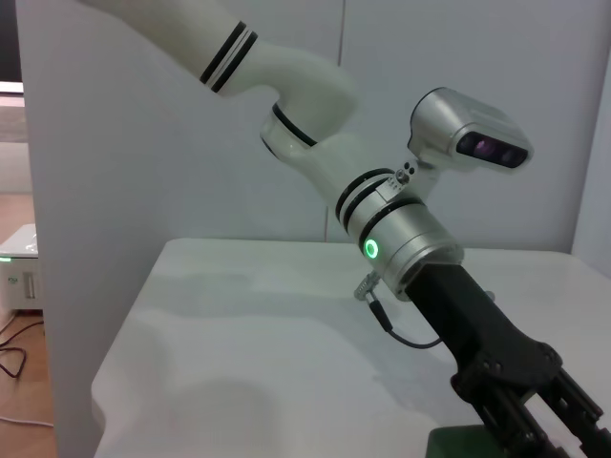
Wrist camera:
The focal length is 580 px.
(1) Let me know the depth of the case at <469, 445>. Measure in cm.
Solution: Close to 34.6cm.
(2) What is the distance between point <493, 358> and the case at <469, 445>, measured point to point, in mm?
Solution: Best guess: 58mm.
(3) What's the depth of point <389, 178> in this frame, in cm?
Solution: Approximately 43.8cm.
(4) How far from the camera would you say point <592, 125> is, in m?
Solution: Somewhere near 0.825m.
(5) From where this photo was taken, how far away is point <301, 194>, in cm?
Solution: 80.0cm or so.
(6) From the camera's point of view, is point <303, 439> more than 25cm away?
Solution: Yes
